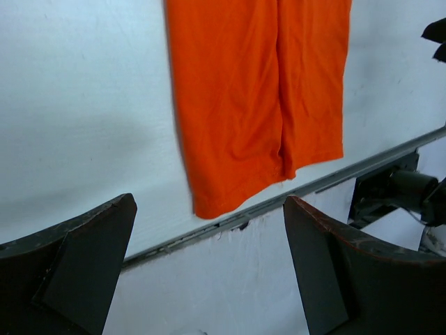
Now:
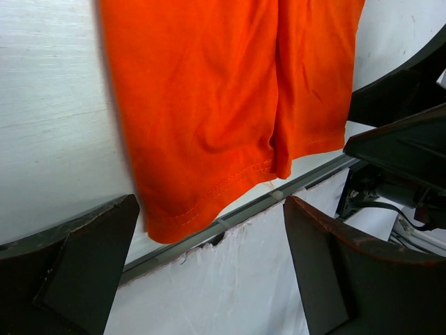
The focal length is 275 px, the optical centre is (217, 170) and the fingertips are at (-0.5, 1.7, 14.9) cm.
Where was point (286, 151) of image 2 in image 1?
[290, 160]
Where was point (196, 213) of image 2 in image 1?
[227, 200]
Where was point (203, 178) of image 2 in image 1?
[232, 177]
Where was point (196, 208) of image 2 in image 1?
[227, 197]
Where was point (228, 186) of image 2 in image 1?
[249, 184]
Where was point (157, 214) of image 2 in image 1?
[201, 199]
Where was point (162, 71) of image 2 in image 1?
[205, 109]
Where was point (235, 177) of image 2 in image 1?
[254, 178]
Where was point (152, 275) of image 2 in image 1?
[198, 245]
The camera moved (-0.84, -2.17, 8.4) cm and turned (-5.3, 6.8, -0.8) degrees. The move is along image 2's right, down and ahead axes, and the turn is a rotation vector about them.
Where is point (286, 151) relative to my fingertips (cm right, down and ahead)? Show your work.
In image 1: (290, 160)
Lens distortion: small
With the camera's turn undone = (290, 160) rotated by (5.3, -6.8, 0.8) degrees = (257, 136)
Parallax in x = 257 − 286 = -29 px
Pixels from centre = 257 − 217 = 40 px
Depth = (focal length × move right − pixels from centre × move ahead) ÷ parallax = (275 × (-0.84) − 40 × 8.4) ÷ (-29) = (-231 − 336) ÷ (-29) = -567 ÷ (-29) = 19.6 cm
Right of the camera = (x − centre x) × depth ÷ focal length = (286 − 217) × 19.6 ÷ 275 = 4.9 cm
Down from the camera = (y − centre y) × depth ÷ focal length = (151 − 170) × 19.6 ÷ 275 = -1.4 cm
From the fingertips = (right, down, depth) − fingertips = (4.9, -1.4, 19.6) − (-0.5, 1.7, 14.9) = (5.4, -3.1, 4.7) cm
Between the fingers? no
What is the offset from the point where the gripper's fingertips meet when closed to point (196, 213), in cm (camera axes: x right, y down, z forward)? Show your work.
In image 1: (227, 200)
Lens distortion: small
With the camera's turn undone = (227, 200) rotated by (5.3, -6.8, 0.8) degrees = (194, 174)
Parallax in y = 174 − 213 = -39 px
Pixels from centre = 174 − 170 = 4 px
Depth = (focal length × move down − pixels from centre × move ahead) ÷ parallax = (275 × (-2.17) − 4 × 8.4) ÷ (-39) = (-596.75 − 33.6) ÷ (-39) = -630.35 ÷ (-39) = 16.2 cm
Right of the camera = (x − centre x) × depth ÷ focal length = (196 − 217) × 16.2 ÷ 275 = -1.2 cm
Down from the camera = (y − centre y) × depth ÷ focal length = (213 − 170) × 16.2 ÷ 275 = 2.5 cm
From the fingertips = (right, down, depth) − fingertips = (-1.2, 2.5, 16.2) − (-0.5, 1.7, 14.9) = (-0.7, 0.8, 1.3) cm
Between the fingers? maybe
